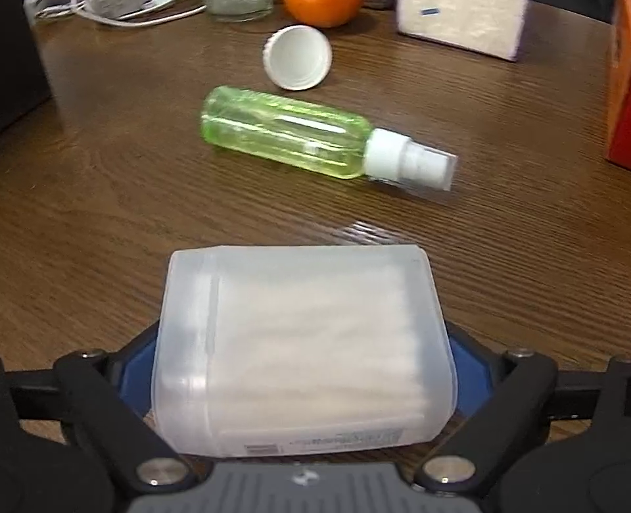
(1) Estimate depth: pixel x=606, y=2. Measure in inches. Answer in a sentence.
Solution: Pixel x=606, y=2 sits about 46.3 in away.
(2) Please compute the straight-line distance between pixel x=292, y=256 and pixel x=503, y=442. Measure in inches. Tell me briefly.
Solution: About 3.5 in, straight-line.
(3) What's the distance to pixel x=292, y=256 from the camera position? Measure in inches. Tell me briefly.
Solution: About 5.7 in.
(4) pixel x=480, y=327 vs pixel x=503, y=442, which is further away
Answer in a sentence.
Solution: Pixel x=480, y=327 is deeper.
(5) How far is pixel x=214, y=275 from where the picture was taken? Measure in inches. Tell me briefly.
Solution: Approximately 5.4 in.
(6) I'm trying to tell which is farther from the camera, pixel x=354, y=184 or pixel x=89, y=414. Answer in a sentence.
Solution: It's pixel x=354, y=184.
